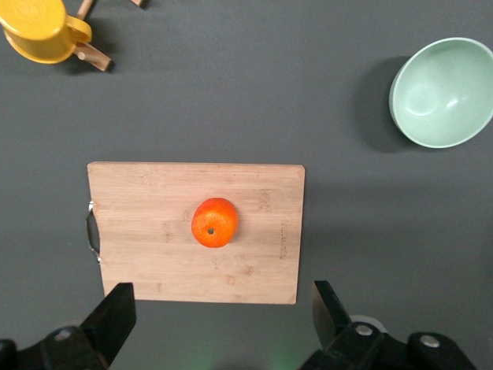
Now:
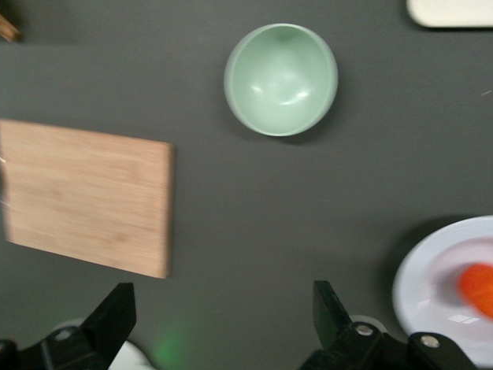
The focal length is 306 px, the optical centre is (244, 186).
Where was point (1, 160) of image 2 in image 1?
[95, 209]
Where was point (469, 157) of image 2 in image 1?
out of view
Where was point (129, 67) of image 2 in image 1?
[253, 89]
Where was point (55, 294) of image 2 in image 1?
[162, 343]
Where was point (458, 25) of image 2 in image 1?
out of view
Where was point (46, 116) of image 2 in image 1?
[147, 152]
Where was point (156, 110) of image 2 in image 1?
[285, 132]
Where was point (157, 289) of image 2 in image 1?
[286, 315]
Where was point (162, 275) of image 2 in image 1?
[295, 301]
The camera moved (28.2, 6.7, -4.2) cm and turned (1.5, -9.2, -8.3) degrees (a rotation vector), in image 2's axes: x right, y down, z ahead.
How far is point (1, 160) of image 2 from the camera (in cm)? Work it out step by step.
Match in image 1: (95, 209)
Lens distortion: small
Without the rotation = (95, 209) rotated by (-1.5, 9.2, 8.3) degrees = (149, 198)
Disparity in x = 149 - 1 = 148 px
Pixels from centre = 149 - 244 = -95 px
Depth = (focal length · move right - pixels from centre · move ahead) / disparity = (306 · 28.2 - (-95) · (-4.2)) / 148 = (8629.2 - 399) / 148 = 8230.2 / 148 = 55.6 cm
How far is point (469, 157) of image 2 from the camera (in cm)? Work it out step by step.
Match in image 1: out of view, so can't triangulate
Depth ≈ 39.7 cm
